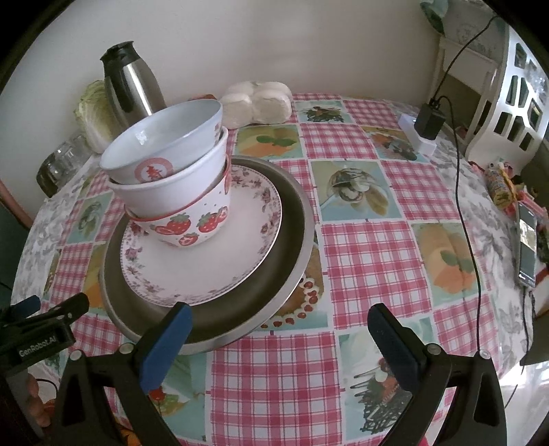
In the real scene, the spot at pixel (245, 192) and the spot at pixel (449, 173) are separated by 38 centimetres, point to point.
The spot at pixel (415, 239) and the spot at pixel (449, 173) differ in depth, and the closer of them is the spot at pixel (415, 239).
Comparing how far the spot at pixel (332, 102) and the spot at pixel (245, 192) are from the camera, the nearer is the spot at pixel (245, 192).
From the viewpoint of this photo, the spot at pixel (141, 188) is 12 centimetres away.
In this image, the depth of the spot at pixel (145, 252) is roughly 20 centimetres.
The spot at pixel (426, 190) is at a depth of 27 centimetres.
